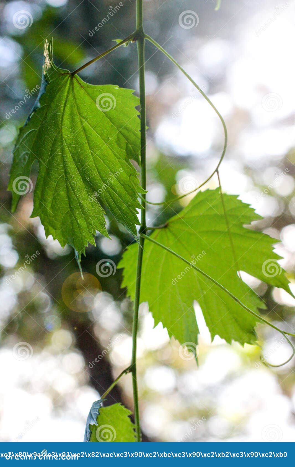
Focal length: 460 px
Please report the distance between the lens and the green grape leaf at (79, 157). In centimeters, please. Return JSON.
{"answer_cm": 24.6}

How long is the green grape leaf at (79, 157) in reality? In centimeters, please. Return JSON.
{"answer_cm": 11.0}

